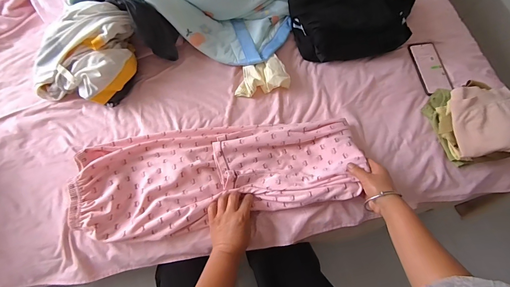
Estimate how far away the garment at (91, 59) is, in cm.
63.0
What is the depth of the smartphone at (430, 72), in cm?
76.7
